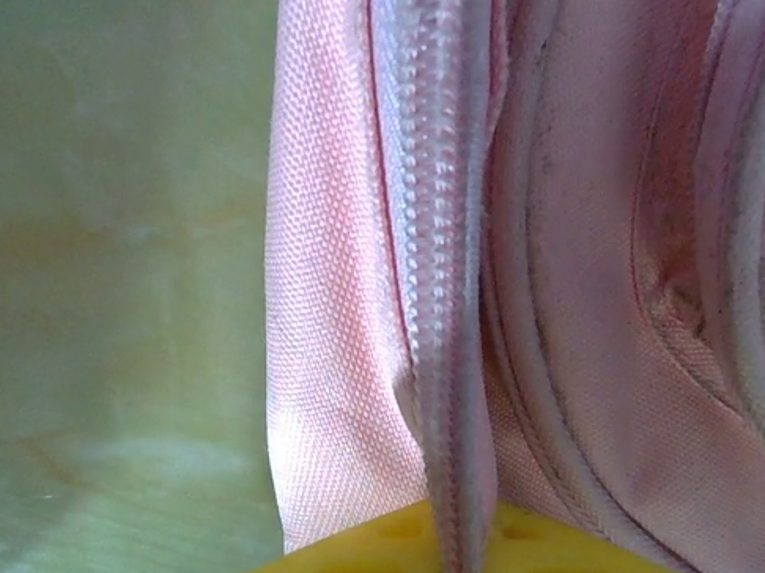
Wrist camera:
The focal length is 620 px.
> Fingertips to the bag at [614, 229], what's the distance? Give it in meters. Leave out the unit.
0.050
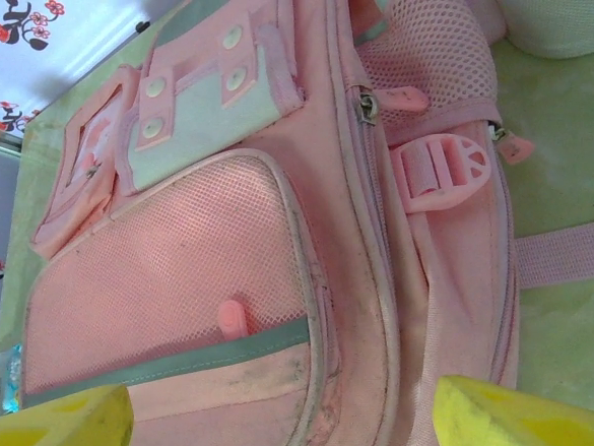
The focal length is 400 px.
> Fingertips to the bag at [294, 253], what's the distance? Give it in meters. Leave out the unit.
0.074
